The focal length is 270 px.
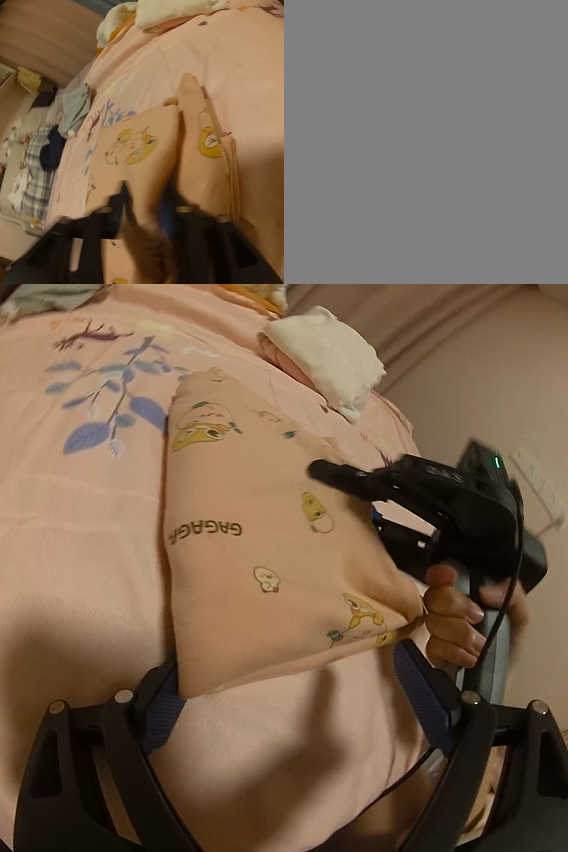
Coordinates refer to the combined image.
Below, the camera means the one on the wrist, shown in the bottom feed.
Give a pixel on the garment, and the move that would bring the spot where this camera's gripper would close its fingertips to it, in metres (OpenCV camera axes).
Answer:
[257, 529], offset (-0.022, -0.055, -0.001)

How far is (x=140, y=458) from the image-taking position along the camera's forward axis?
133 mm

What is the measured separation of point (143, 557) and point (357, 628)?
0.355 feet

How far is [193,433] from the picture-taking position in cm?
14.0

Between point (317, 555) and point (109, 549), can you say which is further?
point (317, 555)

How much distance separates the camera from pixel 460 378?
3.123 ft

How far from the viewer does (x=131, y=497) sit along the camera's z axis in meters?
0.117

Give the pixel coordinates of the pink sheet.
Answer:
(60, 555)

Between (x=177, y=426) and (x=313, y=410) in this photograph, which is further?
(x=313, y=410)

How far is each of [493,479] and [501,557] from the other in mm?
58

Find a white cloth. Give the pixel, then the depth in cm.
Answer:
(326,368), 42.5 cm

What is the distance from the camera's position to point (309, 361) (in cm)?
41.3

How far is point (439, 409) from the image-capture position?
3.512 ft

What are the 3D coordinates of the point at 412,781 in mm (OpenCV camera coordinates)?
(84, 146, 124)

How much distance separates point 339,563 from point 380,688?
3.49 inches

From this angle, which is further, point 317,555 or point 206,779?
point 317,555

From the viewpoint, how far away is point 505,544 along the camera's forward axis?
0.385 ft

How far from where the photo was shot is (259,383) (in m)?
0.323

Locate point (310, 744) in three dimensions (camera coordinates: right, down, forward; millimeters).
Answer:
(12, 85, 109)

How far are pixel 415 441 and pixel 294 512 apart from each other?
4.623ft
